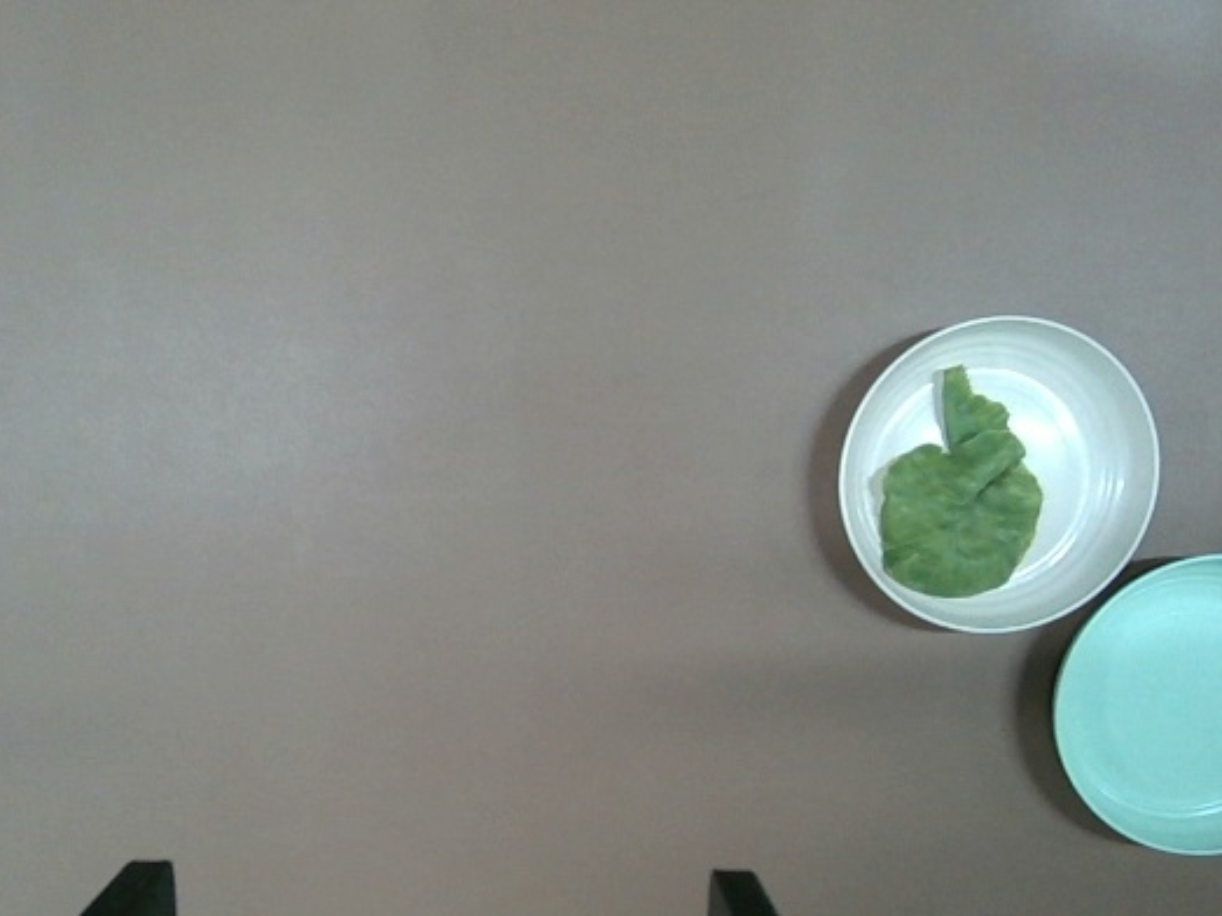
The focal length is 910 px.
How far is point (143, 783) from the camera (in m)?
0.630
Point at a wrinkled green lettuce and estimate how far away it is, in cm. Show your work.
Location: (963, 503)
Edge pixels: (911, 587), (1008, 422)
Apparent span = sqrt((1008 - 911)^2 + (587 - 422)^2) = 191 px
Actual span: about 11.9 cm
Depth = focal length * actual span / apparent span = 910 * 11.9 / 191 = 56.7 cm
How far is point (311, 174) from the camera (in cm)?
57.8
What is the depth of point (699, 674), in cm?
60.9
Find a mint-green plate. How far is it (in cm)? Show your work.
Location: (1150, 676)
Edge pixels: (1147, 573), (1147, 844)
Apparent span = 844 - 573 = 271 px
Actual span: about 18.3 cm
Depth = focal length * actual span / apparent span = 910 * 18.3 / 271 = 61.5 cm
